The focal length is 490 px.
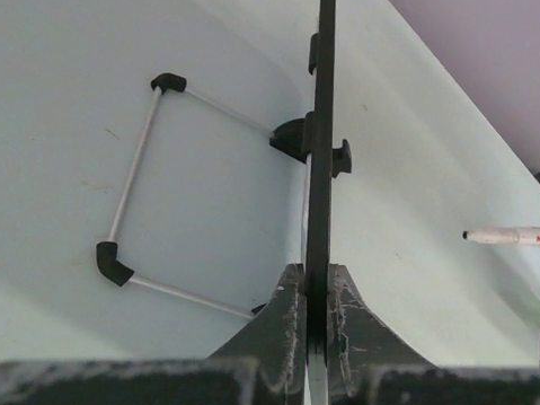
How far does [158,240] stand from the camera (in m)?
0.303

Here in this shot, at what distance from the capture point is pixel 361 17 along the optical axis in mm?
581

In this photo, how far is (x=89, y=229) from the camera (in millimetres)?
281

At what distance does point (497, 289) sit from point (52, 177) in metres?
0.452

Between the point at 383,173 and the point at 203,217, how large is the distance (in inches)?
8.55

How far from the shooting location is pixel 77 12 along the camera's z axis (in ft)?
1.115

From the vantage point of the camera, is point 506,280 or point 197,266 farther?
point 506,280

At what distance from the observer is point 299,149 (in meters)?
0.402

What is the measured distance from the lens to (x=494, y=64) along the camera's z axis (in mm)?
678

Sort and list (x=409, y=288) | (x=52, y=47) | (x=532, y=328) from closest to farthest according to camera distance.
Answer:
(x=52, y=47) < (x=409, y=288) < (x=532, y=328)

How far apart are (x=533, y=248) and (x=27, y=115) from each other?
23.35 inches

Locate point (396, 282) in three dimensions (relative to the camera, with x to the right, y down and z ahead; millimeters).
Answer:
(111, 70, 415)

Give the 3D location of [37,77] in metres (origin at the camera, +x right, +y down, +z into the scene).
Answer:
(-0.135, -0.074, 0.303)

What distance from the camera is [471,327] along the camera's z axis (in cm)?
45.4

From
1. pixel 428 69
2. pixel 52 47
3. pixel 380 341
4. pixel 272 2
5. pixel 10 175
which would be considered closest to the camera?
pixel 380 341

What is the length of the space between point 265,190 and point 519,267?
1.226 ft

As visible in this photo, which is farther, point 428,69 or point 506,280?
point 428,69

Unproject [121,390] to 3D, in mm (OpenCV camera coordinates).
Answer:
(-10, 13, 34)

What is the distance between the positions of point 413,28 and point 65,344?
2.085 feet

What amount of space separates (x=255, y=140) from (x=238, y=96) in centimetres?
4.0

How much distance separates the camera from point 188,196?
32.8 centimetres

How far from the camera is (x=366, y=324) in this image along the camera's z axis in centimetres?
9.3
